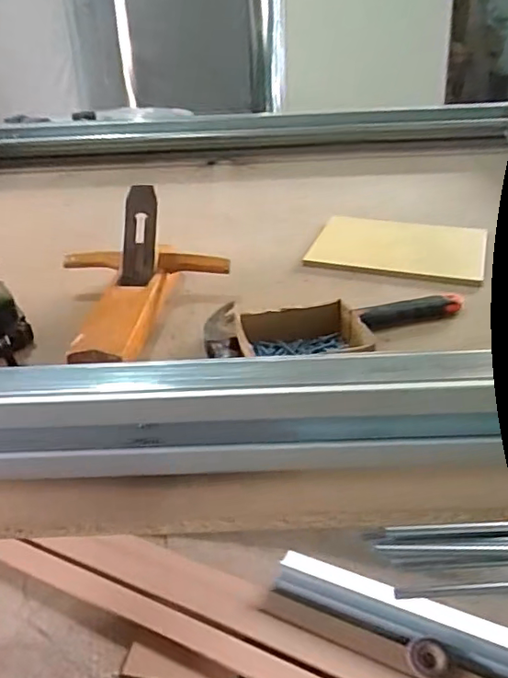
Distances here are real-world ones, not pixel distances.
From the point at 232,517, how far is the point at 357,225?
0.611 m

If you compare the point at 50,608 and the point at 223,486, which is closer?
the point at 223,486

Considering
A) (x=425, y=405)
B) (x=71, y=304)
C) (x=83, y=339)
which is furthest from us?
(x=71, y=304)

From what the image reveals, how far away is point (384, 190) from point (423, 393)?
2.534 feet

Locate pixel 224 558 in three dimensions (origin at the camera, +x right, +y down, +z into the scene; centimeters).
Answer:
(-7.7, 57.8, 151.9)

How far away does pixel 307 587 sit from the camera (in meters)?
1.424

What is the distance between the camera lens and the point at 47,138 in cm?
136.2

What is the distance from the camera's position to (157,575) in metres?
1.484

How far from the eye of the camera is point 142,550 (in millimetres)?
1546

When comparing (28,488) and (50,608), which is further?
(50,608)

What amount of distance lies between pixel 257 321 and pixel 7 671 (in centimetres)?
117.0

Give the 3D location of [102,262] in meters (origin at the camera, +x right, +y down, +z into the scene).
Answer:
(-0.207, -0.104, 0.790)

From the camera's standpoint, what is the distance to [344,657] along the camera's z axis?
1.292m

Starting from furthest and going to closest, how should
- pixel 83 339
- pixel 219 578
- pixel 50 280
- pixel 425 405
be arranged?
pixel 219 578
pixel 50 280
pixel 83 339
pixel 425 405

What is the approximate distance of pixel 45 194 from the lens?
3.984ft

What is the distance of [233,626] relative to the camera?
4.477 ft

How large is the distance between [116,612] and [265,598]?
1.202ft

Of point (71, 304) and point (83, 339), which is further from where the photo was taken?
point (71, 304)

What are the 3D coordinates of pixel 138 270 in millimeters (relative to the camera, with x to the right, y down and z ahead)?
(-153, -90, 767)

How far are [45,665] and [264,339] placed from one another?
3.656 feet

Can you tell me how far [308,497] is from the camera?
483 millimetres

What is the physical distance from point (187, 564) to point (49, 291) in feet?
3.090

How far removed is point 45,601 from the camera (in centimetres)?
145.3
